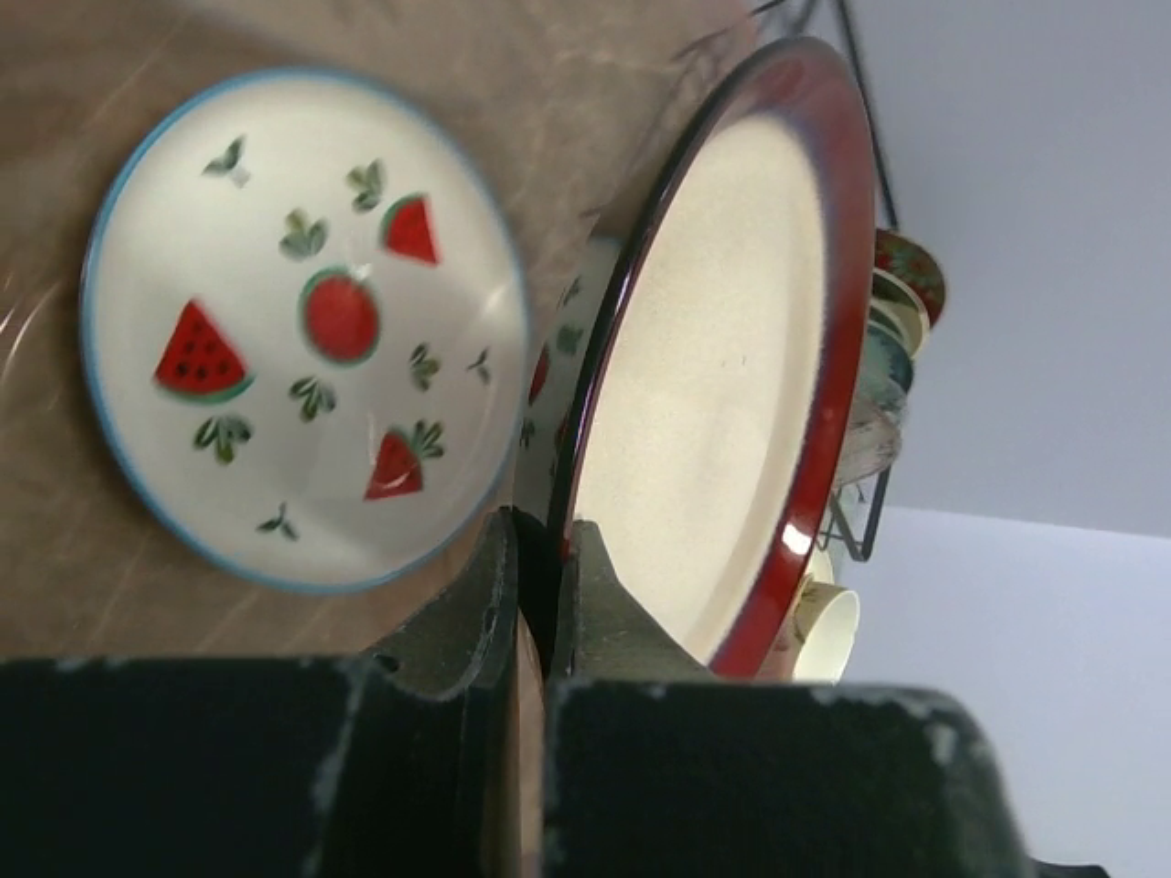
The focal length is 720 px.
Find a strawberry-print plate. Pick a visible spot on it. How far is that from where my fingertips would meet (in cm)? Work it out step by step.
Where the fingertips would meet: at (554, 529), depth ≈ 14.9 cm
Strawberry-print plate: at (306, 306), depth ≈ 28.7 cm
Forward = object depth − fingertip depth = 28.7 − 14.9 = 13.8 cm
Right of the fingertips ≈ -10.5 cm
Down from the fingertips ≈ -7.3 cm
Distance = √(forward² + right² + down²) = √(13.8² + (-10.5)² + (-7.3)²) = 18.8 cm
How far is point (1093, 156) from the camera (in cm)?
51.8
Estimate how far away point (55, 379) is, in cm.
22.8
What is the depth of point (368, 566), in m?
0.32
